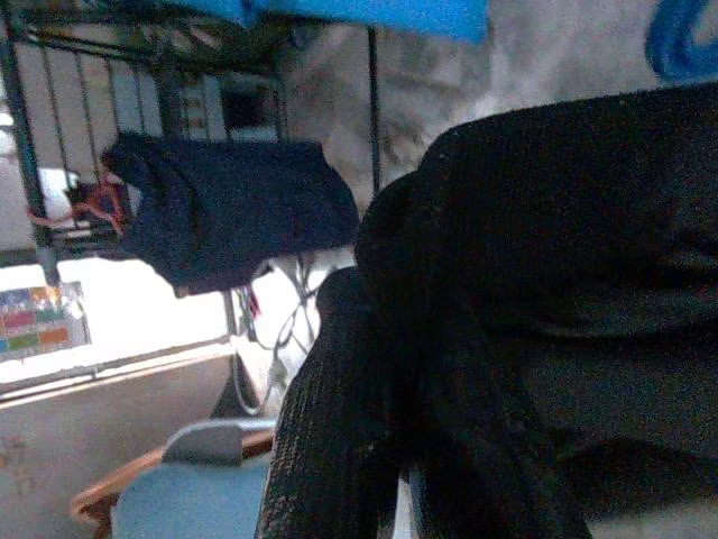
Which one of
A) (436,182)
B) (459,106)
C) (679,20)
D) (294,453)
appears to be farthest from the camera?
(459,106)

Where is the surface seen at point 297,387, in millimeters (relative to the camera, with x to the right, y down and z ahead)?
(-9, 17, 65)

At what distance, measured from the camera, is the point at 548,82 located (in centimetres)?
83.0

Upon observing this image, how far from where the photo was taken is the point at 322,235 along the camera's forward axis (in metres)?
0.759

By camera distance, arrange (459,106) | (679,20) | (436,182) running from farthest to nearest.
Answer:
1. (459,106)
2. (679,20)
3. (436,182)

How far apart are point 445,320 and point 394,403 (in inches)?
0.59

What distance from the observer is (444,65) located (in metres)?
1.062

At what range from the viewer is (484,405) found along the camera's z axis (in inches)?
2.32

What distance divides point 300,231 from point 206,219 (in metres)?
0.145

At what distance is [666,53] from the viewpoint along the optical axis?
65.1cm

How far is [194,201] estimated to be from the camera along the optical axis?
0.688m

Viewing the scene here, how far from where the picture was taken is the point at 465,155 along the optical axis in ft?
0.266

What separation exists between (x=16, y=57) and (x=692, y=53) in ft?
3.135

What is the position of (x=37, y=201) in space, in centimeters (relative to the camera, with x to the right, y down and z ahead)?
(-47.5, -9.9, 66.0)

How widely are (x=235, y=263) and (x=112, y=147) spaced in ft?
0.949

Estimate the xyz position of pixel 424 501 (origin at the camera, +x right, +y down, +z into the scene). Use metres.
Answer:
(0.008, 0.031, 0.061)

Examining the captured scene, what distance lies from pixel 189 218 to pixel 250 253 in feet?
0.334

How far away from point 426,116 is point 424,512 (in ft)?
3.856

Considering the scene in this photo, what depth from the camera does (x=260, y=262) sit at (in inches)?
27.74

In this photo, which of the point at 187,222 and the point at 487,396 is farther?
the point at 187,222

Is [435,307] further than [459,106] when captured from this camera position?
No

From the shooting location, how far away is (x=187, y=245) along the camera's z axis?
25.43 inches

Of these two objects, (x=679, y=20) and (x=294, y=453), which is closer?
(x=294, y=453)
